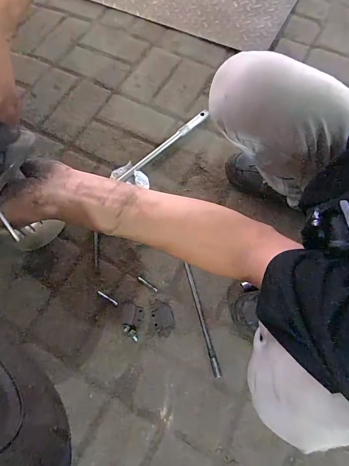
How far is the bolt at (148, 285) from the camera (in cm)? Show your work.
Edges: (137, 277), (157, 291)
Physical span ≈ 5.3 cm
Span in pixels = √((157 − 137)² + (291 − 277)²) = 24 px
Focal length ≈ 290 px
Depth = focal length × physical span ÷ span in pixels = 290 × 5.3 ÷ 24 = 64.0 cm
